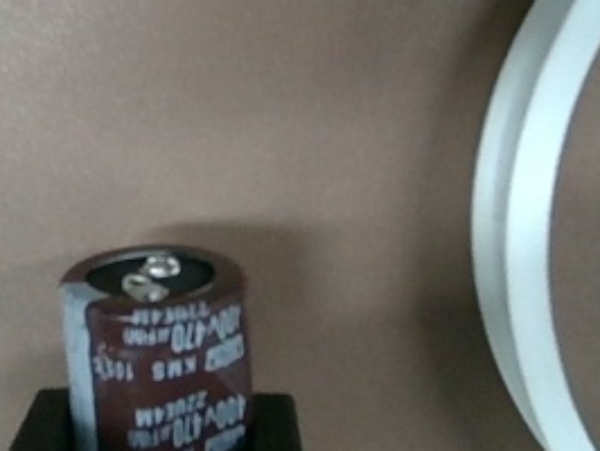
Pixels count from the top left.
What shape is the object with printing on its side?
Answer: A cylinder
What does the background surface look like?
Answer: It is a plain, brownish surface with some soft shadows on it.
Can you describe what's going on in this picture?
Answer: A dark brown capacitor with pale printing and two shiny metal terminals stands at the lower left, with black gripper-like parts on either side of it. On the right, part of a curved white object comes into view. Everything is seen against a plain brownish background.
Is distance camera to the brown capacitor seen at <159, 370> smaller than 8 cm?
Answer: no
